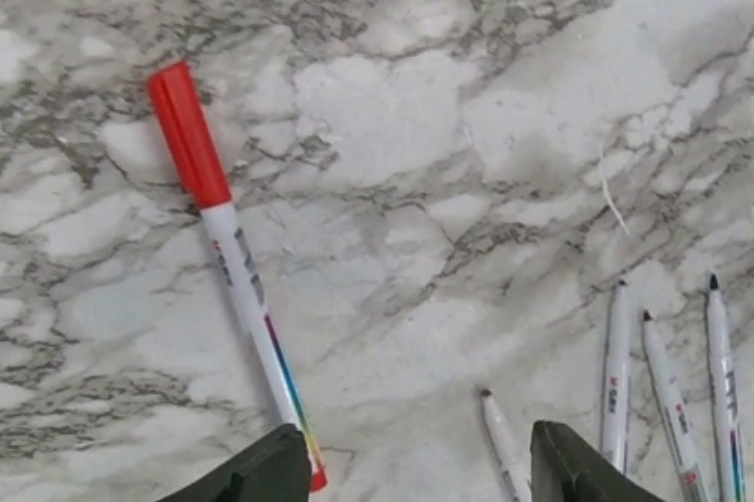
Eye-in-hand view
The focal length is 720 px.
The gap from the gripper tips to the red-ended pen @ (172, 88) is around 5 in.
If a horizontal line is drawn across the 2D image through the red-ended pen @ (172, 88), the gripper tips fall below it.
